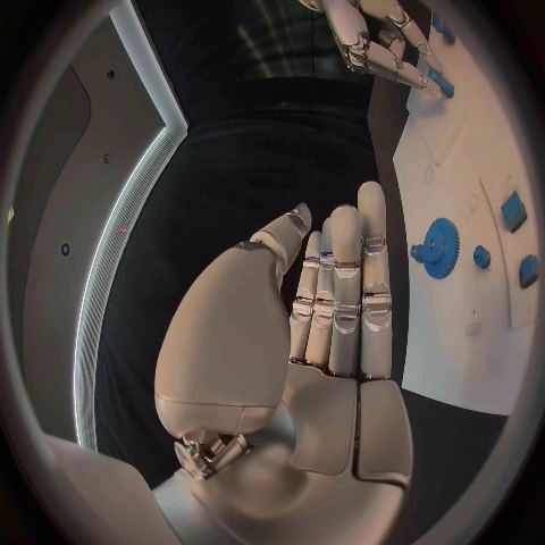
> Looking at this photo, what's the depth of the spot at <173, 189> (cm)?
approx. 95.9 cm
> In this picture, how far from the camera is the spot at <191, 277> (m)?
approx. 0.744 m
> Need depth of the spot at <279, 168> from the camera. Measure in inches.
approx. 31.0 in
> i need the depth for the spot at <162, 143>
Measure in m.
approx. 1.042 m
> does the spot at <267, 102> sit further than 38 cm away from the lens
yes
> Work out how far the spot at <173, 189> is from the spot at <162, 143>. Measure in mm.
approx. 563 mm
